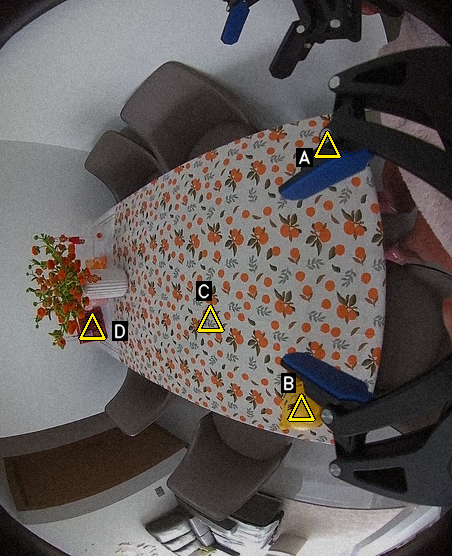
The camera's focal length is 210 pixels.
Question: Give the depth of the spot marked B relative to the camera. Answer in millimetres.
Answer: 325 mm.

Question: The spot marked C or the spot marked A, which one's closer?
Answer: The spot marked A.

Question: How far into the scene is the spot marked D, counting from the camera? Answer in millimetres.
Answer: 987 mm.

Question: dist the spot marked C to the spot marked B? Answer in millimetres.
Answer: 335 mm.

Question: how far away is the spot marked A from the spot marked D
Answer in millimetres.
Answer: 1243 mm.

